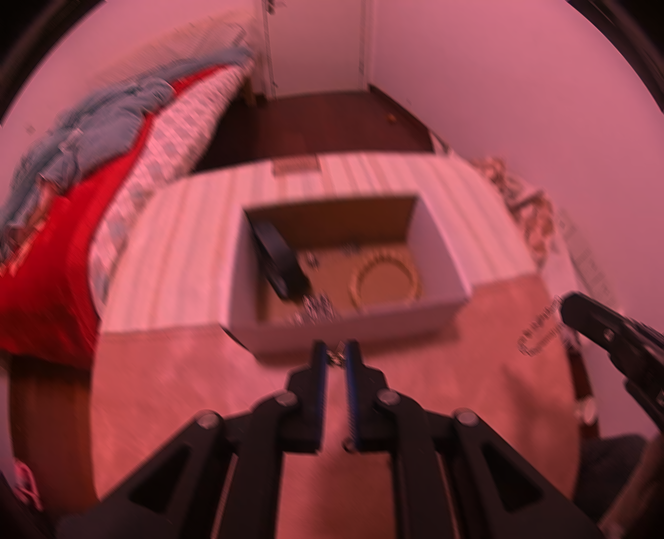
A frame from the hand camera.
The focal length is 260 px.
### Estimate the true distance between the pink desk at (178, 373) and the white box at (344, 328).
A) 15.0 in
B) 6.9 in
B)

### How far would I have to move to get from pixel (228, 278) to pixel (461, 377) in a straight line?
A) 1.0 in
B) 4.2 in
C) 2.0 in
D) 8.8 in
D)

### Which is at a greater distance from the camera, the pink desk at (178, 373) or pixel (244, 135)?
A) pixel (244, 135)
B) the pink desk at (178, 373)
A)

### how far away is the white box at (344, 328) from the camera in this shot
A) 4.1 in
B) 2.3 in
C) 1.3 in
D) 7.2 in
D)

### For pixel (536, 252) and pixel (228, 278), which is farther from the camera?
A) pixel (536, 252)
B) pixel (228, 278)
A)

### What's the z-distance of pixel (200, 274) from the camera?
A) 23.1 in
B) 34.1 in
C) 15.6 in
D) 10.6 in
D)

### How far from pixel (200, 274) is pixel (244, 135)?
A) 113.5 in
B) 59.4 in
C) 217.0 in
B)

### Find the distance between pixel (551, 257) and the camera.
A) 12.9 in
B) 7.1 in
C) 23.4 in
C)

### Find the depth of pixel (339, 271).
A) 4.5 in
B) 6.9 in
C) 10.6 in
C)

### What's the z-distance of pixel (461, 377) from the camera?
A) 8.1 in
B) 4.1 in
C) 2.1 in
A)

